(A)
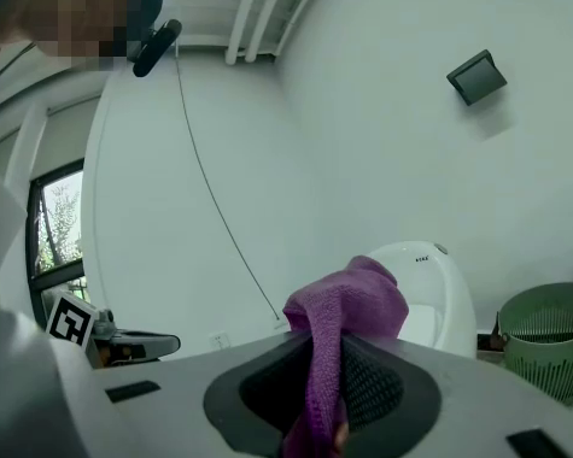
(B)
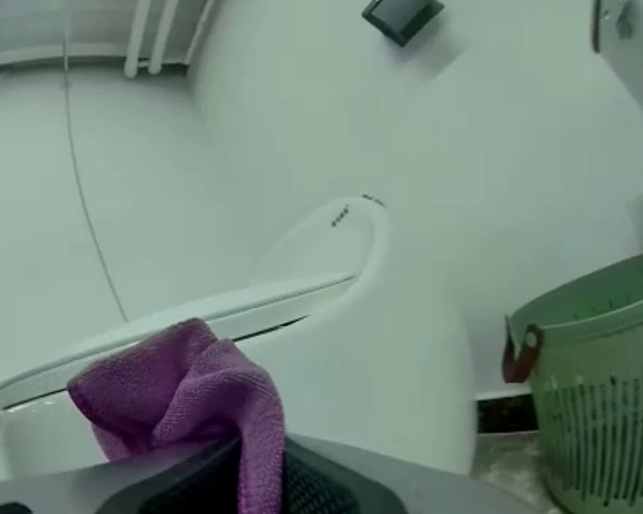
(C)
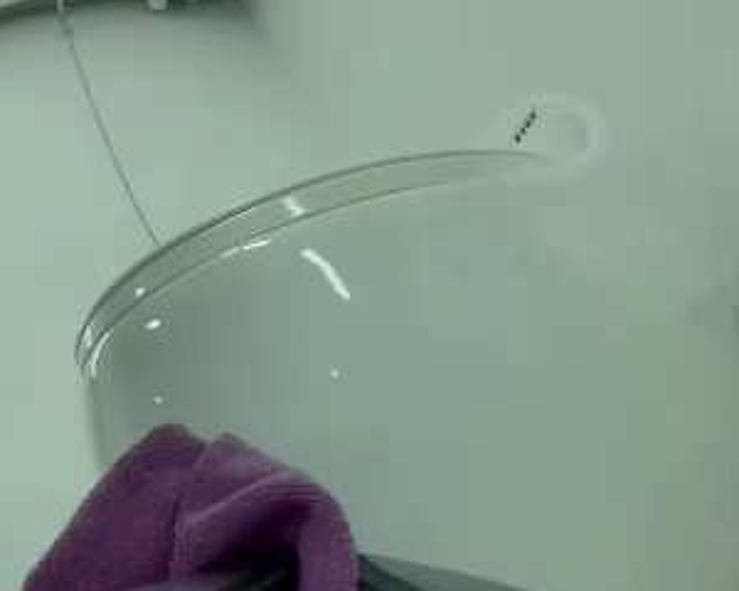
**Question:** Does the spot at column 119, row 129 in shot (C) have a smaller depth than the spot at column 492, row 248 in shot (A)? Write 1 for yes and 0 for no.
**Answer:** 0

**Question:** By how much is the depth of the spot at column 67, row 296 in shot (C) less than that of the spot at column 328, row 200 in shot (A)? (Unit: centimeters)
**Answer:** 44.9

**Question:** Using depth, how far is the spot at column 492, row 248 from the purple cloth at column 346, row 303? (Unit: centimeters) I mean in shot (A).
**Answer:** 79.1

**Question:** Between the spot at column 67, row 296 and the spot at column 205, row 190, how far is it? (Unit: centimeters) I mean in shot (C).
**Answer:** 54.9

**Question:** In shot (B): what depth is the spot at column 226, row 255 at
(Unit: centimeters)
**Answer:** 115.6

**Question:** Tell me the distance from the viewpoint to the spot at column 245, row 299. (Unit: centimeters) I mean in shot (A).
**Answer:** 98.4

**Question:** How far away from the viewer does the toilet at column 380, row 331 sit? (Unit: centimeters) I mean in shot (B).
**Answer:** 20.9

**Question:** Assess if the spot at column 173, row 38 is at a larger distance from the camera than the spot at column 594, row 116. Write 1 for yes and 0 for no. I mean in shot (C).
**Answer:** 1

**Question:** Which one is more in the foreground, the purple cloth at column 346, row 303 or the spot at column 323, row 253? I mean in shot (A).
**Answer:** purple cloth at column 346, row 303

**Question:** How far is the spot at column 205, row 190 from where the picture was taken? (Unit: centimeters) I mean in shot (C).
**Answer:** 115.9

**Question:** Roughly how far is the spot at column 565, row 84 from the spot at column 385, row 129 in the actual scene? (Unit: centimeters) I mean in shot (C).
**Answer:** 60.0

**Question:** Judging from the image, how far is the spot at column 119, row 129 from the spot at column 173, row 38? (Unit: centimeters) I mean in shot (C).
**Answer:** 72.4

